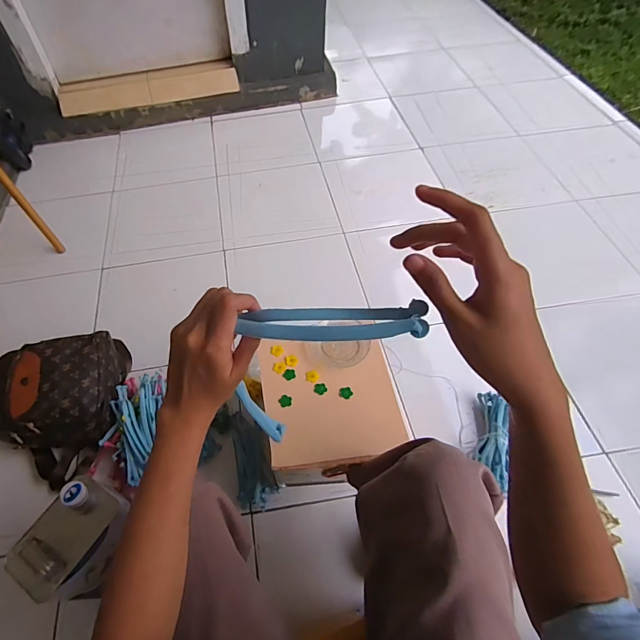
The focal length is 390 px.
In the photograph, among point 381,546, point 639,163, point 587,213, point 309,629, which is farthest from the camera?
point 639,163

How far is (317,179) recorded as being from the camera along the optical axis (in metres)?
1.398

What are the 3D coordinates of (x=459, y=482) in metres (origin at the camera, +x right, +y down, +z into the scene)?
(0.153, 0.186, 0.455)

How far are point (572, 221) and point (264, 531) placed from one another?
4.363 feet

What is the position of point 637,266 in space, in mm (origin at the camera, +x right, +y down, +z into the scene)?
(879, -145, 1216)

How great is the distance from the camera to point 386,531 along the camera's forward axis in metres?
0.485

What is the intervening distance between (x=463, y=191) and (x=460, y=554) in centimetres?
123.2

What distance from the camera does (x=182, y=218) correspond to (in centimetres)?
129.2

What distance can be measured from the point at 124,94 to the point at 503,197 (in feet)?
4.847

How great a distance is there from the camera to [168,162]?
4.746 ft

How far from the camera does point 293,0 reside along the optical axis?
1427 millimetres

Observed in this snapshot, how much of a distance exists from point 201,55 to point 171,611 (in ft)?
5.997

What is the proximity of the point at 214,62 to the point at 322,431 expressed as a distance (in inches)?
61.65

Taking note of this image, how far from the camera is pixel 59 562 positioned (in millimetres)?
535

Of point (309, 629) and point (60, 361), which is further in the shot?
point (60, 361)

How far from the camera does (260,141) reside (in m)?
1.470

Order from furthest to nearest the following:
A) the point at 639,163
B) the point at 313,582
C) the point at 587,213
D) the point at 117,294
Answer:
the point at 639,163 → the point at 587,213 → the point at 117,294 → the point at 313,582

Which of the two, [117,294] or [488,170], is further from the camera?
[488,170]

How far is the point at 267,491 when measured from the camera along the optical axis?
0.806 m

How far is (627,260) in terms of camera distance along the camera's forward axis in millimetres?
1233

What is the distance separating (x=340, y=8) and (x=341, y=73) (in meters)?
0.666

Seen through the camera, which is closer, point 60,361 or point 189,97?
point 60,361

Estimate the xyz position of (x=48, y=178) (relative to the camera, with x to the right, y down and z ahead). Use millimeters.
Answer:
(-1124, -578, 1501)
